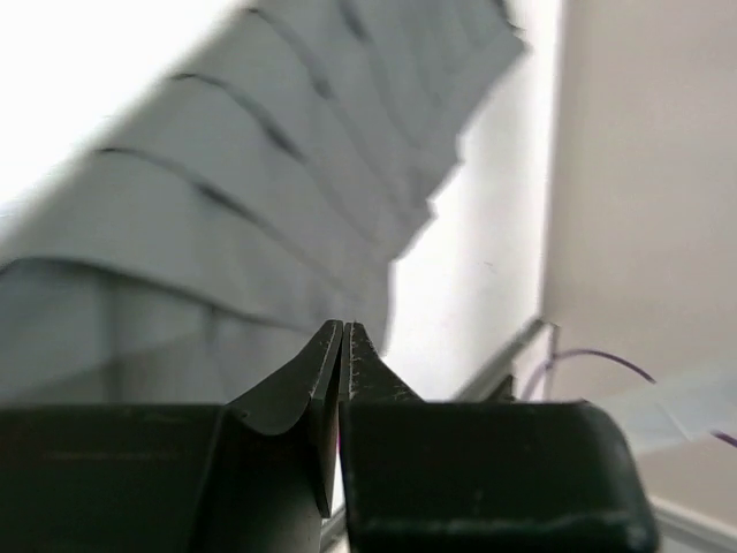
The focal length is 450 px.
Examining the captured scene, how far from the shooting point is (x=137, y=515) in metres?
0.030

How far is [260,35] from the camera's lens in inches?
8.72

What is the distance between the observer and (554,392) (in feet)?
2.852

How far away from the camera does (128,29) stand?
0.618 feet

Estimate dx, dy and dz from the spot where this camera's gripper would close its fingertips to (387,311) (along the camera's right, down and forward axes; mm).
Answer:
(27, 7, 202)

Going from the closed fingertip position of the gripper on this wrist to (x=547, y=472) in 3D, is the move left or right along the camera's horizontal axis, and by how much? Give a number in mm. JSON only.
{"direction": "right", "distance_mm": 18}

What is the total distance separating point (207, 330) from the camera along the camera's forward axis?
0.723 ft

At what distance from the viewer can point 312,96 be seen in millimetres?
242

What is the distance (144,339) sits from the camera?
0.202 m

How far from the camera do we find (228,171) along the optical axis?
0.208 metres

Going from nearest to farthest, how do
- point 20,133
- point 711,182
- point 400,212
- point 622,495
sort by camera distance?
point 622,495 → point 20,133 → point 400,212 → point 711,182

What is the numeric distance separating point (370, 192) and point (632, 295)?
2.082ft

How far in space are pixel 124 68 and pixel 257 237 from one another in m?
0.091

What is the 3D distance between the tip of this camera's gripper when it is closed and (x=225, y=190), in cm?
9.9

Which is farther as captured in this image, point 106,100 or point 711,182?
point 711,182

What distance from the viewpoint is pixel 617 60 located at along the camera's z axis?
673 mm

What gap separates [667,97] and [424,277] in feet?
1.690

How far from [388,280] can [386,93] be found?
13.1 centimetres

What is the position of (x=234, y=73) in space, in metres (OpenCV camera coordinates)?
(-0.058, -0.095, 0.207)

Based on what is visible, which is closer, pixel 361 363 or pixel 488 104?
pixel 361 363

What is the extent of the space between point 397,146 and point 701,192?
1.889 feet

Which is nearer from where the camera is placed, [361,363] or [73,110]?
[361,363]

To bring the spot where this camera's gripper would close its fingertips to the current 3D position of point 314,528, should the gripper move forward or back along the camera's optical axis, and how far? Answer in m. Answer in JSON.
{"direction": "back", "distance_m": 0.074}

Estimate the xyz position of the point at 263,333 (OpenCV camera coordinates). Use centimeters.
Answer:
(-5.2, 2.8, 24.4)

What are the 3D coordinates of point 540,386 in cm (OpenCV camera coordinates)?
(34.1, 19.9, 84.8)

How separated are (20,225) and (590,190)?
2.547 ft

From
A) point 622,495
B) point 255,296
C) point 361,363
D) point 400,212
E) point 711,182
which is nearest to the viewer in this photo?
point 622,495
